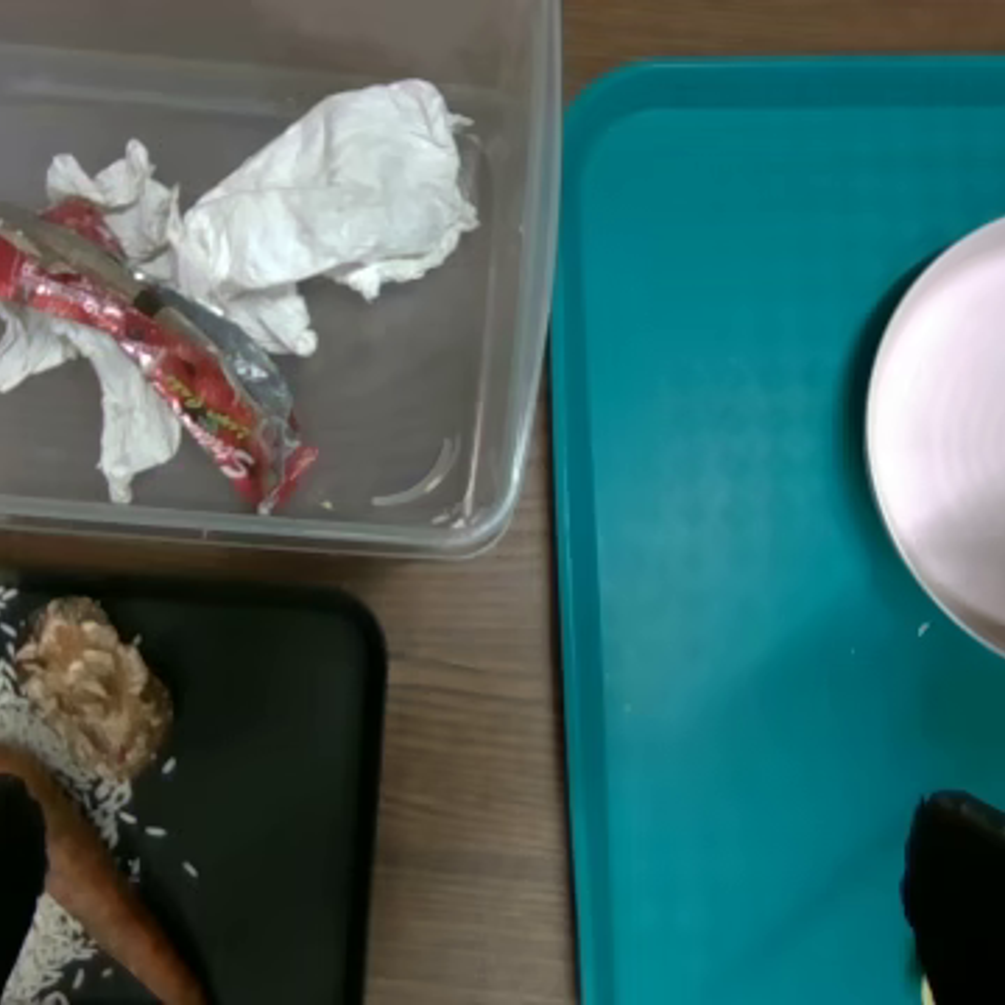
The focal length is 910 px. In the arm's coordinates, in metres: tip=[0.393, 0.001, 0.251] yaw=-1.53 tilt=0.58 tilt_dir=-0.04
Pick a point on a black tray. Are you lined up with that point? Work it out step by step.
Black tray: pixel (266, 657)
Going straight down, the gripper lands at: (441, 677)
Gap right in the image ≈ -0.067 m
Gap up in the image ≈ 0.008 m
Image right, in the arm's axes = (cos(yaw), sin(yaw)) = (cos(-1.53), sin(-1.53)) = (0.041, -0.999)
Image up, in the arm's axes = (-sin(yaw), cos(yaw)) = (0.999, 0.041)
Move = gap right · image right + gap up · image up = -0.067 · (0.041, -0.999) + 0.008 · (0.999, 0.041) = (0.005, 0.067) m
New position = tip + move = (0.393, 0.001) + (0.005, 0.067) = (0.398, 0.068) m
Distance to move = √(0.005² + 0.067²) = 0.067 m
Lined up (within 0.02 m)? 0.067 ≥ 0.02, so no
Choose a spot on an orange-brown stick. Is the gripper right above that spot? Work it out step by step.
Orange-brown stick: pixel (87, 883)
Going straight down, the gripper lands at: (441, 677)
Gap right in the image ≈ -0.123 m
Gap up in the image ≈ -0.070 m
Image right, in the arm's axes = (cos(yaw), sin(yaw)) = (cos(-1.53), sin(-1.53)) = (0.041, -0.999)
Image up, in the arm's axes = (-sin(yaw), cos(yaw)) = (0.999, 0.041)
Move = gap right · image right + gap up · image up = -0.123 · (0.041, -0.999) + (-0.070) · (0.999, 0.041) = (-0.075, 0.120) m
New position = tip + move = (0.393, 0.001) + (-0.075, 0.120) = (0.318, 0.121) m
Distance to move = √((-0.075)² + 0.120²) = 0.142 m
Lined up (within 0.02 m)? 0.142 ≥ 0.02, so no
